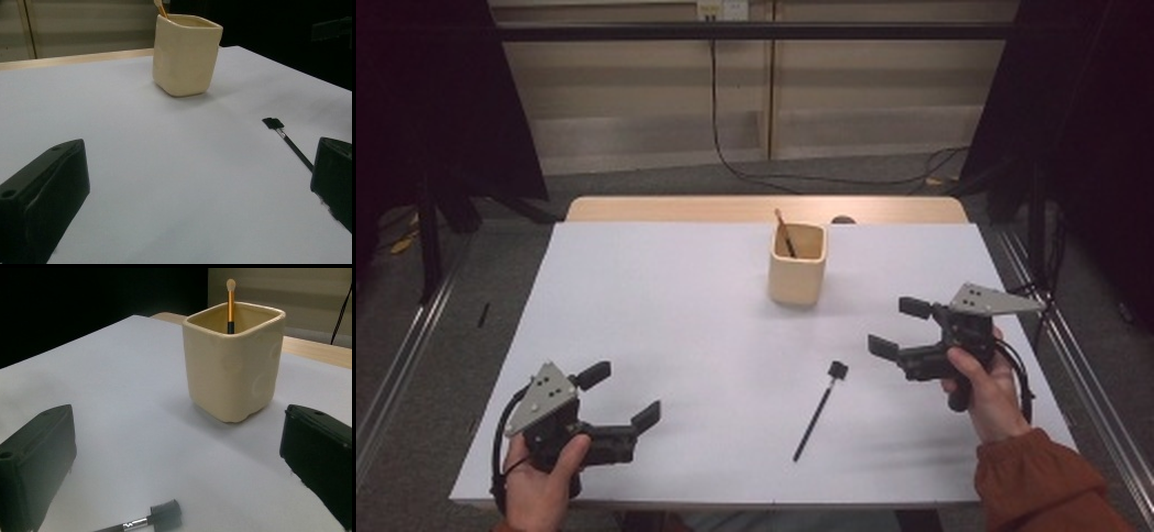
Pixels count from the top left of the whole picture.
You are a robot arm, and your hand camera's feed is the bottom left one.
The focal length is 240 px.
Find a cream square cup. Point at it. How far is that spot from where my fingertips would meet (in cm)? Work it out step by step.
Where the fingertips would meet: pixel (176, 413), depth ≈ 11.2 cm
Cream square cup: pixel (233, 360), depth ≈ 21.8 cm
Forward = object depth - fingertip depth = 21.8 - 11.2 = 10.6 cm
Right of the fingertips ≈ 6.1 cm
Down from the fingertips ≈ -4.1 cm
Straight-line distance = √(forward² + right² + down²) = √(10.6² + 6.1² + (-4.1)²) = 12.9 cm
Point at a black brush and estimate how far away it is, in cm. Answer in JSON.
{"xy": [151, 517], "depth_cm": 20.2}
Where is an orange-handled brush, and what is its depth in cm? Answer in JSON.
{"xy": [230, 303], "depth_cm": 27.2}
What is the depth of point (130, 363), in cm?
43.7
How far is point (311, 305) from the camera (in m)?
1.229
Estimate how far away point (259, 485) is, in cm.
20.9
